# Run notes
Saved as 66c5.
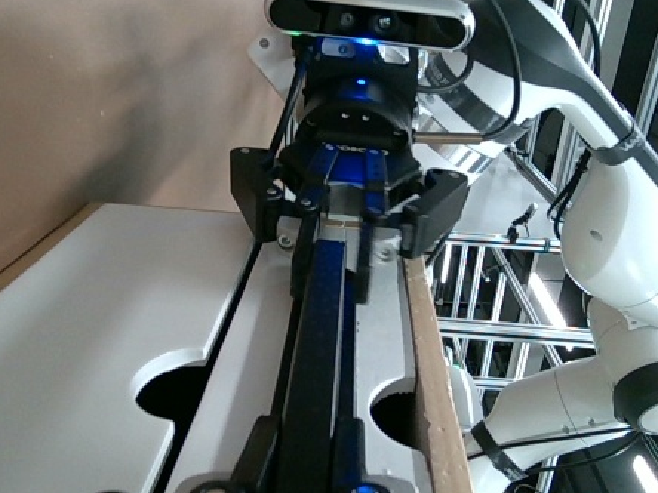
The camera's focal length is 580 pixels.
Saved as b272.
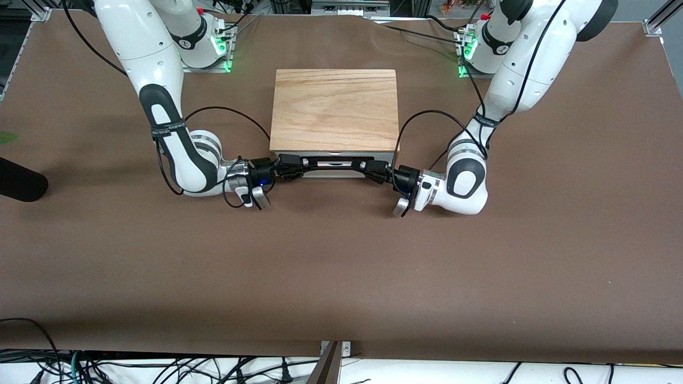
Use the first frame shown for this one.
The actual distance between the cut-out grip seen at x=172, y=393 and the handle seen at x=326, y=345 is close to 3.3 in.
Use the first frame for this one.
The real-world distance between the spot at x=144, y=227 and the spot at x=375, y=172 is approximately 5.5 in.
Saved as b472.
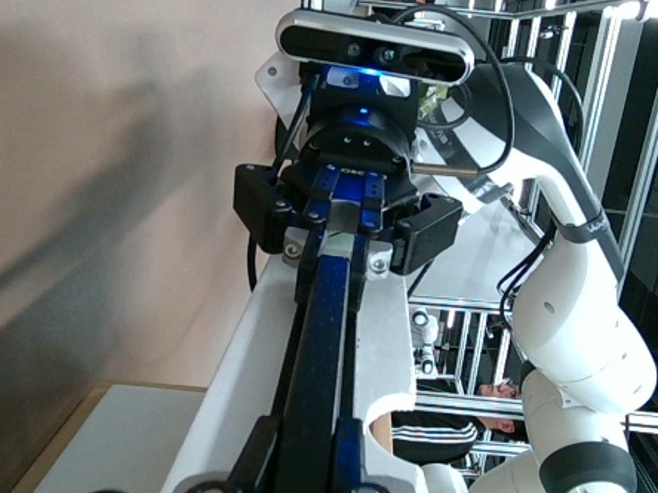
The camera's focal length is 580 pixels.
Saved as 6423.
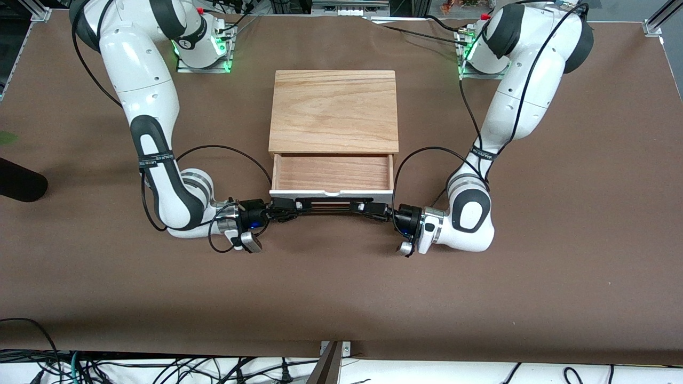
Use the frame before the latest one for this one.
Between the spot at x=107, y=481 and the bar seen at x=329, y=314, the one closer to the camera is the bar seen at x=329, y=314.
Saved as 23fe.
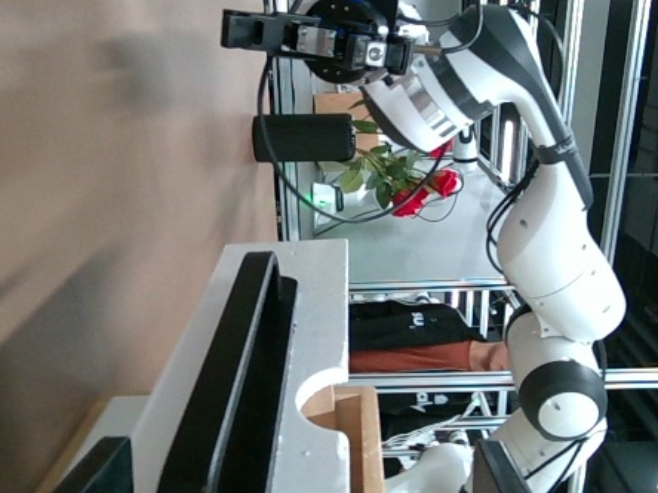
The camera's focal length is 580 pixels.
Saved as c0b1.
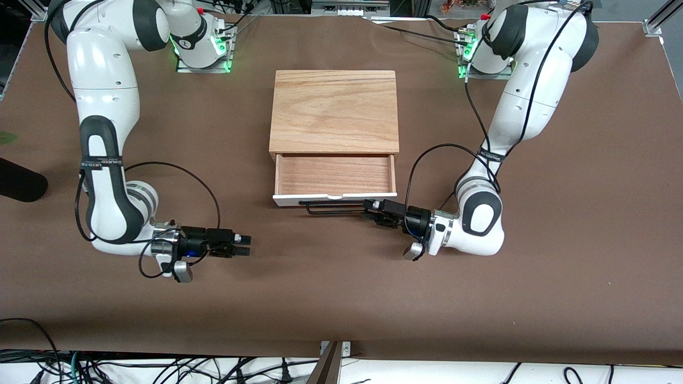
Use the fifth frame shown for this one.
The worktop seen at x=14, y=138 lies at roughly 13.3 in from the camera.
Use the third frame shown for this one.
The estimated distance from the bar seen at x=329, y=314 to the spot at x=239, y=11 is 26.0 in.
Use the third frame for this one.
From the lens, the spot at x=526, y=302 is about 23.8 in away.
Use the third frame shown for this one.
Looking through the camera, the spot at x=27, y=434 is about 13.3 in away.
